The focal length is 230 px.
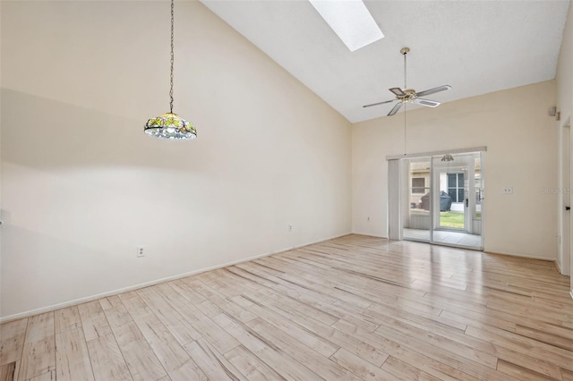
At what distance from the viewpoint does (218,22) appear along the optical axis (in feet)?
13.1

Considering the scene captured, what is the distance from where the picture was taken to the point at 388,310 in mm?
2447

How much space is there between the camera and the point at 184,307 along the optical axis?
2594 millimetres

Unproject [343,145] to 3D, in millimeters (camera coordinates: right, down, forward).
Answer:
(1624, -1291, 6656)

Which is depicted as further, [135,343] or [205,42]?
[205,42]

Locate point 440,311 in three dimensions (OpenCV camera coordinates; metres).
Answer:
(1.60, 1.26, 2.43)

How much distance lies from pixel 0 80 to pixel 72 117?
0.58 metres

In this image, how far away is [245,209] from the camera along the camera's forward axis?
14.1 ft

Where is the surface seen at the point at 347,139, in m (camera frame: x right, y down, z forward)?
(1.80, -1.51, 6.84)

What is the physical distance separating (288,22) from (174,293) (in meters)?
4.45

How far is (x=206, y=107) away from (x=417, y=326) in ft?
13.0

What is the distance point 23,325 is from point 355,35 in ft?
18.7

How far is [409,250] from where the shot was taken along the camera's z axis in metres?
4.97

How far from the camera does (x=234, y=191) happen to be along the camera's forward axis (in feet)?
13.5

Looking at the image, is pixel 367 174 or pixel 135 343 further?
pixel 367 174

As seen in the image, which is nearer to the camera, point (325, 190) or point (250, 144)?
point (250, 144)

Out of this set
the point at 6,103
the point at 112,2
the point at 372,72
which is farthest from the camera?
the point at 372,72

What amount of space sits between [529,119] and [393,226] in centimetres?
338

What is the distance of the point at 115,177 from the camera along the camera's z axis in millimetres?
2938

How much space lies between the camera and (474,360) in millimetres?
1715

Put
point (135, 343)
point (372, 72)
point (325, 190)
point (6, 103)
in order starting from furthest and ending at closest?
point (325, 190)
point (372, 72)
point (6, 103)
point (135, 343)

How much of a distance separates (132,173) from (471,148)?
6.30 m

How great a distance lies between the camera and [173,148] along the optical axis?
11.1ft
